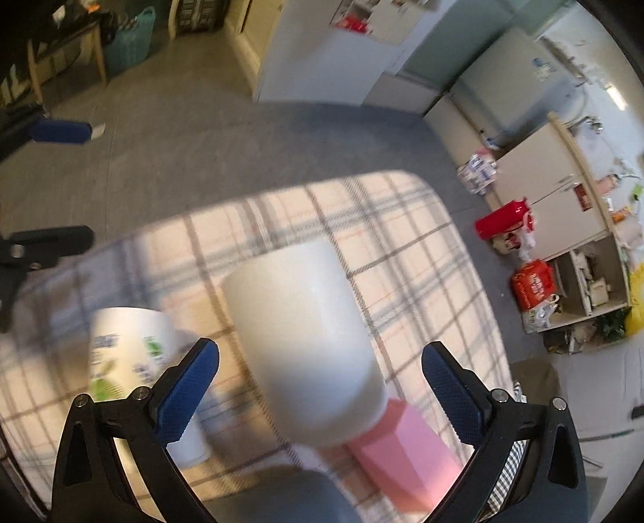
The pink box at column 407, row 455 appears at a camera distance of 11.7cm.
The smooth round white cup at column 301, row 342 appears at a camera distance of 10.6cm.
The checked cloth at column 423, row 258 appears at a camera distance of 24.0cm.
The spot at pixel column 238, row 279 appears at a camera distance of 11.4cm.
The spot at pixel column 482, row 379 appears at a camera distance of 22.5cm.
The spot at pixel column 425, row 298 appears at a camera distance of 22.5cm.
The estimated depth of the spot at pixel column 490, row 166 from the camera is 114.2cm.
